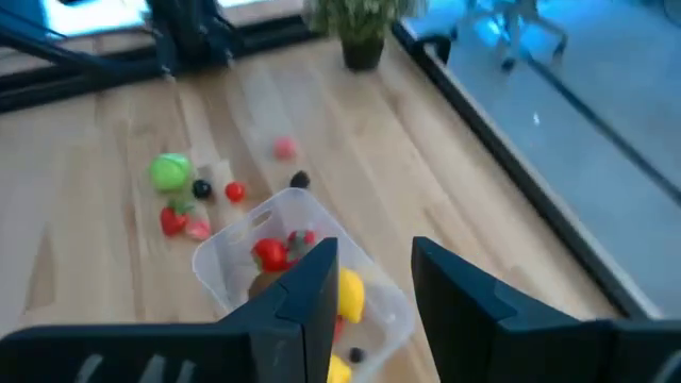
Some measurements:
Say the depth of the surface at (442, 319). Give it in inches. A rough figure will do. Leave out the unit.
3

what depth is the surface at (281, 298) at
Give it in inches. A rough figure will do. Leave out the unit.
3

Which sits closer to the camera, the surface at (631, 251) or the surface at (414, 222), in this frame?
surface at (414, 222)

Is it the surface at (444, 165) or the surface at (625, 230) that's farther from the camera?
surface at (625, 230)

